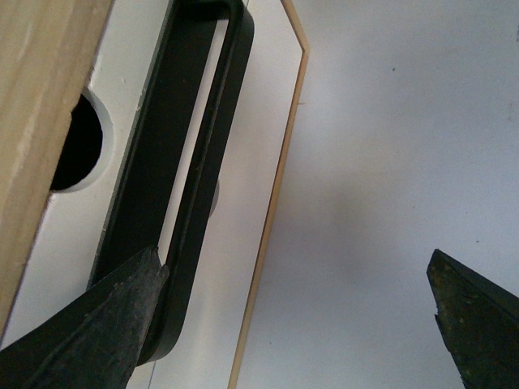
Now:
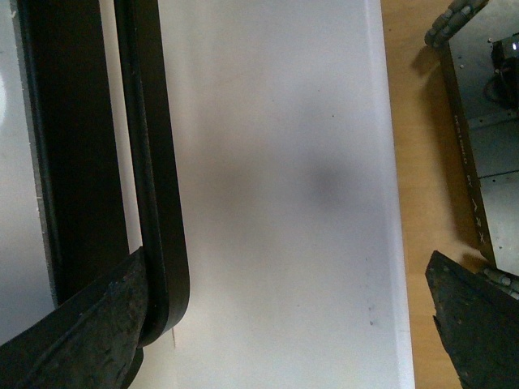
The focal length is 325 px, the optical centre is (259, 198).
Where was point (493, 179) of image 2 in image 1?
out of view
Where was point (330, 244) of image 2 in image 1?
[445, 371]
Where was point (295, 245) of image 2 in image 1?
[401, 357]
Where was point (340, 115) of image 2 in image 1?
[489, 240]
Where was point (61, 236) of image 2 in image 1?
moved
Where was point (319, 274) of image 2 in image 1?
out of view
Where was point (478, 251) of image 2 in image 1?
out of view
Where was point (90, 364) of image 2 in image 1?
on the gripper
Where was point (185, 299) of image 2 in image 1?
on the gripper
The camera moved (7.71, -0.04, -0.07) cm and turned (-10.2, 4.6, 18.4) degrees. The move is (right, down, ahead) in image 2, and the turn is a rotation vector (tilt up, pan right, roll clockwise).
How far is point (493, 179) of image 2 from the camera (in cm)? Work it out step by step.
Same point in image 1: out of view, so can't triangulate
Estimated depth ≈ 73.4 cm
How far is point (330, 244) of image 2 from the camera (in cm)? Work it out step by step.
Same point in image 1: (445, 371)
Lens distortion: small
Corrected for the turn = (445, 371) rotated by (10.2, -4.6, -18.4) degrees = (434, 243)
Shift in x = 434 - 330 = 104 px
Pixels from centre = 434 - 259 = 175 px
Depth = (focal length × move right - pixels from centre × move ahead) / shift = (325 × 7.71 - 175 × (-0.07)) / 104 = (2505.75 - (-12.25)) / 104 = 2518 / 104 = 24.2 cm
